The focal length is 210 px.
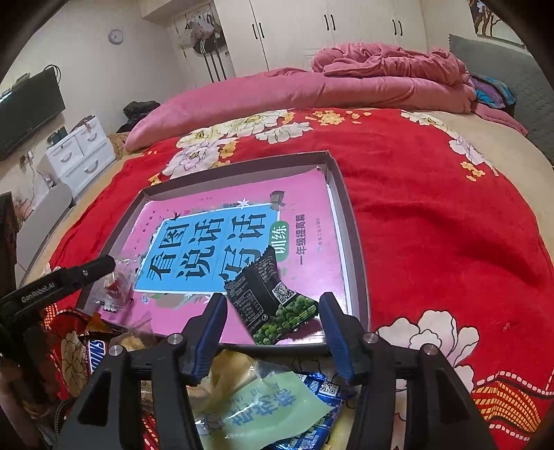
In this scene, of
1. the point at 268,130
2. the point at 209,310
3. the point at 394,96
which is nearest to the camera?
the point at 209,310

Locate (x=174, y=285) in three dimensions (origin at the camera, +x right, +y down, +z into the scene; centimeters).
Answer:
(-10.1, 4.3, 19.5)

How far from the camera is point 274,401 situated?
0.088 metres

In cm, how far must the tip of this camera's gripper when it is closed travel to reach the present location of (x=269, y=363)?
4.0

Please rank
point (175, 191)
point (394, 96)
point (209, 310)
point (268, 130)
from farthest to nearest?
point (394, 96) → point (268, 130) → point (175, 191) → point (209, 310)

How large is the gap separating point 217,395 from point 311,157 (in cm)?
26.4

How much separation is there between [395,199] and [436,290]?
0.103 m

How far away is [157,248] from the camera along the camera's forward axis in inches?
9.39

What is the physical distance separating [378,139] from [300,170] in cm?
15.0

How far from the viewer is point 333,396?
3.73 inches

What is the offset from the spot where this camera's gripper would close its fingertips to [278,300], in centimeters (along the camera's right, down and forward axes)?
(0.1, 0.1, 0.7)

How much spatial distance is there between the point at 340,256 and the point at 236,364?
12.1 cm

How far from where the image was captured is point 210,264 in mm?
202

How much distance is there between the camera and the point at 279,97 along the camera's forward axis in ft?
1.636

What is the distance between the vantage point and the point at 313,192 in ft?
0.775

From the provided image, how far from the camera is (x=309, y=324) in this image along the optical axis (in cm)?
14.4

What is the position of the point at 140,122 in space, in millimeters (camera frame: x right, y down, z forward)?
(-591, -529, 683)

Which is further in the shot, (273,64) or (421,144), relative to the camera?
(273,64)

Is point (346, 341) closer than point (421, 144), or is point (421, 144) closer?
point (346, 341)

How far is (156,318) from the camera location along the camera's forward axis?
173mm

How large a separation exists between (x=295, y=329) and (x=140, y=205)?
0.310 metres

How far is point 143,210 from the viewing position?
29.8 cm

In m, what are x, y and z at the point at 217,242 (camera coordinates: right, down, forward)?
(-0.060, 0.000, 0.220)

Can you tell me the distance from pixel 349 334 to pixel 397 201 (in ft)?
0.546

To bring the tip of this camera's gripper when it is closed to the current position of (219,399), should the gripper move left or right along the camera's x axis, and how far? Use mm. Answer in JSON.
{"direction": "left", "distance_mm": 30}

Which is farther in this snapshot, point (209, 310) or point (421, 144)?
point (421, 144)

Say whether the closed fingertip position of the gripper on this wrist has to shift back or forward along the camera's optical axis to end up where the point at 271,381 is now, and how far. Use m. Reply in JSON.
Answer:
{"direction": "back", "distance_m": 0.029}
